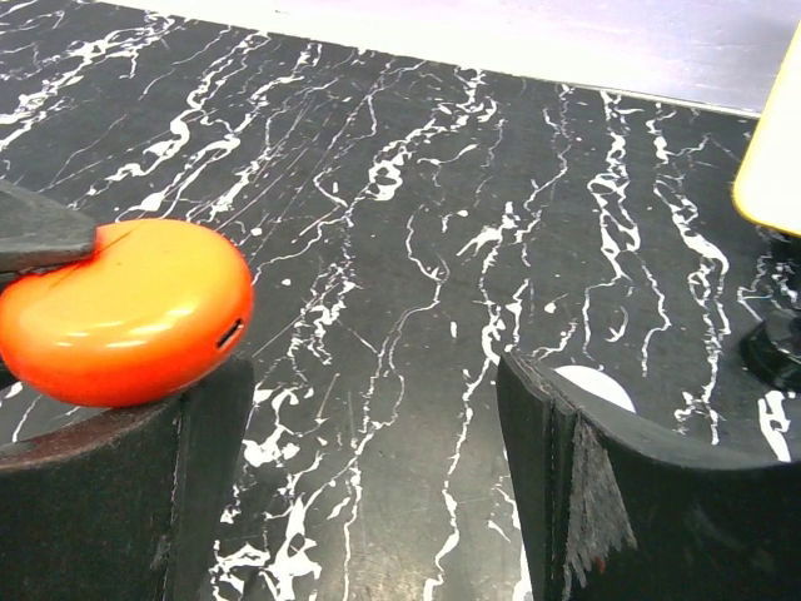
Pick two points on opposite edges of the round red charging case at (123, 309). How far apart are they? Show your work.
Actual size ≈ 3.3 cm
Opposite edges: (90, 258), (176, 391)
Apparent size = √((176 − 90)² + (391 − 258)²) = 158 px
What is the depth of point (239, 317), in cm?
10.5
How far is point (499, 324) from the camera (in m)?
0.278
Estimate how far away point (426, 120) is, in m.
0.397
